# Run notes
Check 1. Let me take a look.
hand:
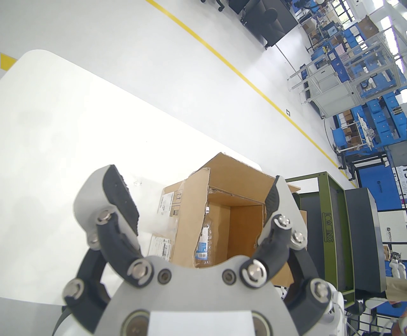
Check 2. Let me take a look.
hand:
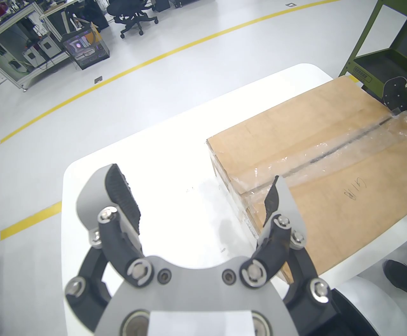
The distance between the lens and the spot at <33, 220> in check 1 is 307mm.
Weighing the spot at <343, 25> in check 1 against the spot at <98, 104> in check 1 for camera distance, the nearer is the spot at <98, 104> in check 1.
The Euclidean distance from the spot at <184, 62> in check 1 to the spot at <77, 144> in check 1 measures 1563mm.
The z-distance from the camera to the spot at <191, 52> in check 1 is 1632mm.
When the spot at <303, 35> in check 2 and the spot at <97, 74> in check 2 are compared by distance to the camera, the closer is the spot at <303, 35> in check 2.
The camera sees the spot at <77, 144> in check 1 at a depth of 387mm.
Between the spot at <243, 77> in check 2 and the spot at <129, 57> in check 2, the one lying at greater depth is the spot at <129, 57> in check 2.
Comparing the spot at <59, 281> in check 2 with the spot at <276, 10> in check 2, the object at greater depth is the spot at <276, 10> in check 2.
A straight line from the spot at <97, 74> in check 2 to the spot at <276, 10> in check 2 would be 2602mm long.
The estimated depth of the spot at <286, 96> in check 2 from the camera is 482mm.
